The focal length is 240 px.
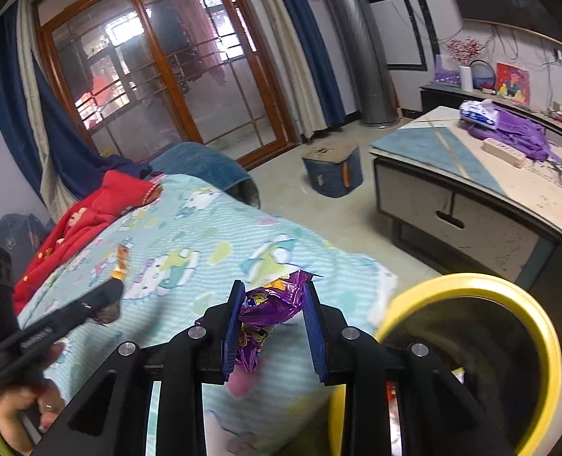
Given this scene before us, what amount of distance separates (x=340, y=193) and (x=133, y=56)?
1.812m

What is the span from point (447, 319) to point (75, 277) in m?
0.679

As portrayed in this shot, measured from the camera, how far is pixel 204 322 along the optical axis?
0.083 metres

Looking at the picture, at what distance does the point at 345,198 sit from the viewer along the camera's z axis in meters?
1.249

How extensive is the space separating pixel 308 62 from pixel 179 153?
1292mm

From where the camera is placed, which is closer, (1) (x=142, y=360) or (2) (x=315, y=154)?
(1) (x=142, y=360)

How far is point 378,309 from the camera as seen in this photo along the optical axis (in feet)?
0.590

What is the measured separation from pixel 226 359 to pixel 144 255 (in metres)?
0.338

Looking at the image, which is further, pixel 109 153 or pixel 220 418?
pixel 109 153

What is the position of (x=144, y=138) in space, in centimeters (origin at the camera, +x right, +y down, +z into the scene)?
(-105.3, -69.8, 150.2)

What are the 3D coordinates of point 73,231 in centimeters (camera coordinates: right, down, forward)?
(-57.5, 0.8, 46.0)

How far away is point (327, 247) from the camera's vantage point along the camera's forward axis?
23.9 cm

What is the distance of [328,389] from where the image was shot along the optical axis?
145 millimetres

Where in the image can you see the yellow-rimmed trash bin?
(543, 323)

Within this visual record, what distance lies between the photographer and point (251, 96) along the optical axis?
71.77 inches

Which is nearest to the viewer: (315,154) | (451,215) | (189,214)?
(189,214)

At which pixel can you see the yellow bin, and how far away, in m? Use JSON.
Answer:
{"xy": [465, 281], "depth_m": 0.200}

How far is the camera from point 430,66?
1364 mm

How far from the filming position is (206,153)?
1.051 meters
